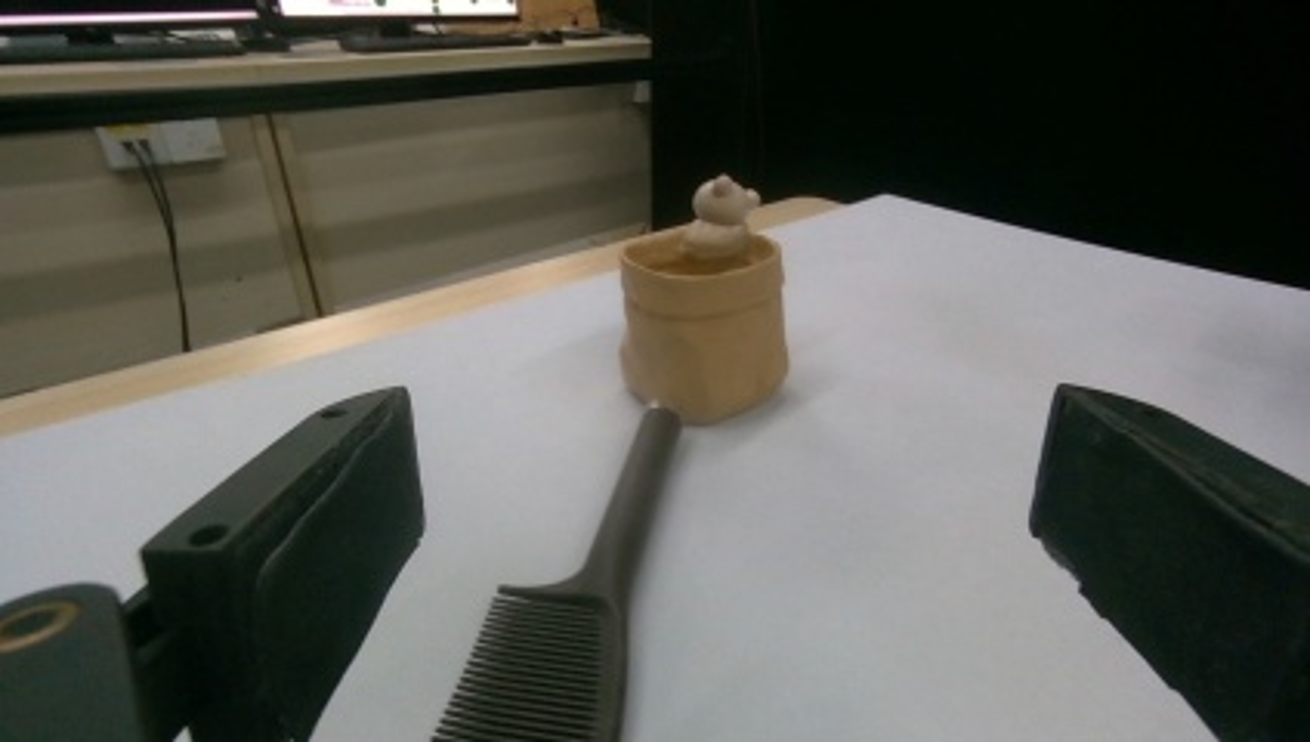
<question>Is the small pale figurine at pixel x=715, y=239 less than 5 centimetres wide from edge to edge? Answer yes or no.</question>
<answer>Yes.</answer>
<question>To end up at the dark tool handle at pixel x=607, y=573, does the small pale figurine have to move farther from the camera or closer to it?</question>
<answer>Closer.</answer>
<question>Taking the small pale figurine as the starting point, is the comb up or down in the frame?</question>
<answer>Down.</answer>
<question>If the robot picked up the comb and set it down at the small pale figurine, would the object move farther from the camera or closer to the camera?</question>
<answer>Farther.</answer>
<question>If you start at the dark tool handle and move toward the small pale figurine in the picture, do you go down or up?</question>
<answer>Up.</answer>
